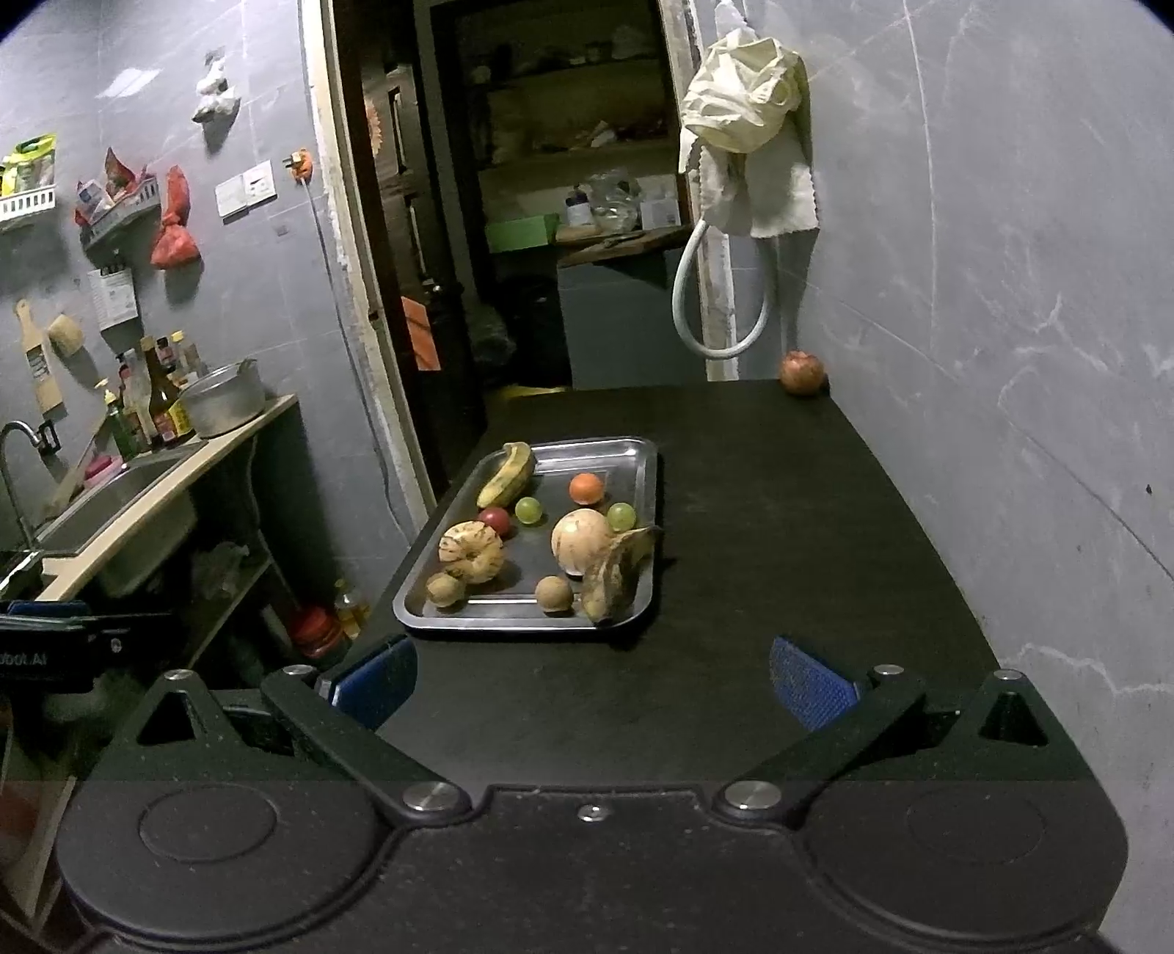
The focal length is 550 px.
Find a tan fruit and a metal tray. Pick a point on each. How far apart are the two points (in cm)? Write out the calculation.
Tan fruit: pixel (470, 548), depth ≈ 43.5 cm
Metal tray: pixel (503, 604), depth ≈ 43.6 cm
Difference across the image ≈ 5.2 cm
Depth difference = 43.6 − 43.5 = 0.1 cm
Distance = √(difference across the image² + depth difference²) = √(5.2² + 0.1²) = 5.2 cm
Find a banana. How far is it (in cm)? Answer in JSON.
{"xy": [609, 577], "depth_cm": 37.8}
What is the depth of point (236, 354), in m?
1.113
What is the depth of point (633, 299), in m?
1.378
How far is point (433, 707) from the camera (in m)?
0.348
